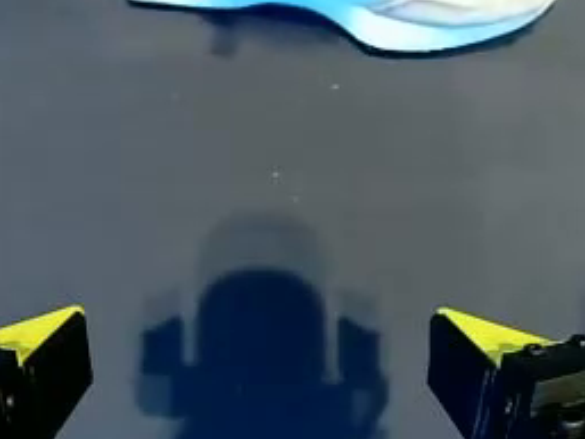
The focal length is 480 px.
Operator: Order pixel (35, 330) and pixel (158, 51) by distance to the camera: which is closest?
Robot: Pixel (35, 330), by the look of it.
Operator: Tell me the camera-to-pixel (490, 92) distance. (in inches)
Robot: I'd estimate 11 in.
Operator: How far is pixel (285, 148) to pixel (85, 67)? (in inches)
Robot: ~5 in
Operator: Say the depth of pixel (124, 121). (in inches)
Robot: The camera is 10 in from pixel (124, 121).
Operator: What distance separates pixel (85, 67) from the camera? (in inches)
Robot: Close to 10 in.
